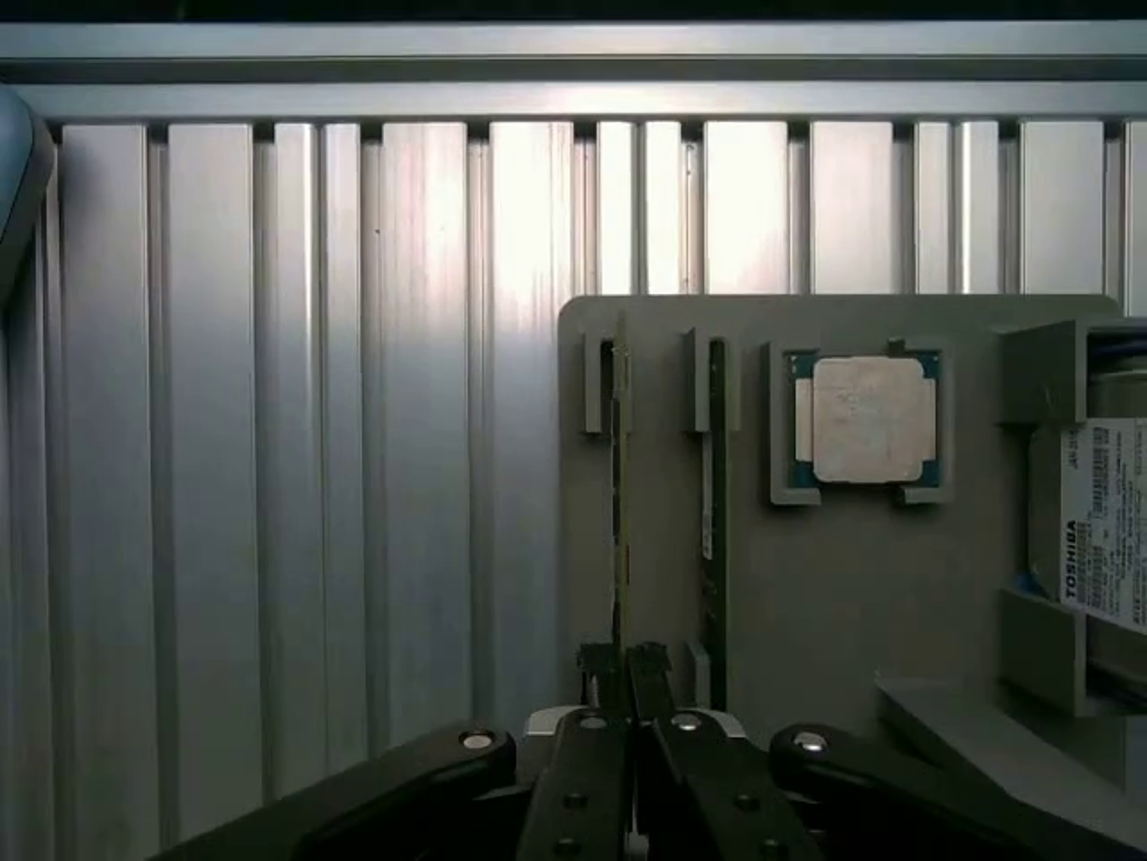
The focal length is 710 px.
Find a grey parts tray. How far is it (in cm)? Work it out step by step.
Location: (857, 583)
Edges: (561, 518), (1024, 518)
Span in pixels = 1024 - 561 = 463 px
Actual span ~ 16.8 cm
Distance from the camera = focal length * actual span / span in pixels = 710 * 16.8 / 463 = 25.8 cm
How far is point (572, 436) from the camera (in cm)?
25.6
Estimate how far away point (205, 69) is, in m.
0.260
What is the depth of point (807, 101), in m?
0.262
